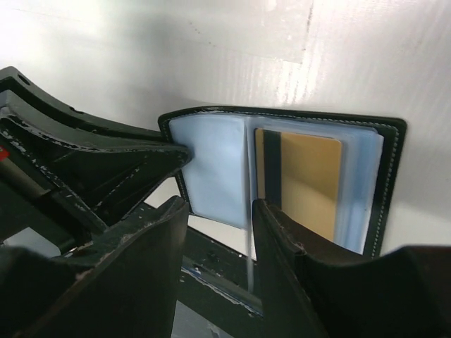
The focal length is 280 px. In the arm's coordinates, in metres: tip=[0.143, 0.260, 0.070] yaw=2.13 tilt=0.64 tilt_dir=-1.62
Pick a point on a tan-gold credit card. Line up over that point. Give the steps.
Tan-gold credit card: pixel (298, 165)
Spot straight below the gripper: (257, 164)
Error right in the picture ≈ 0.026 m
Error up in the picture ≈ 0.008 m
Picture right, in the arm's axes = (cos(yaw), sin(yaw)) = (cos(2.13), sin(2.13)) = (-0.531, 0.848)
Picture up, in the arm's axes = (-sin(yaw), cos(yaw)) = (-0.848, -0.531)
Move = error right * picture right + error up * picture up = 0.026 * (-0.531, 0.848) + 0.008 * (-0.848, -0.531) = (-0.021, 0.018) m
Goal = tip + move = (0.143, 0.260) + (-0.021, 0.018) = (0.122, 0.278) m
Length of the move = sqrt((-0.021)^2 + 0.018^2) = 0.028 m
Lined up before the move (within 0.02 m)? 0.028 >= 0.02, so no
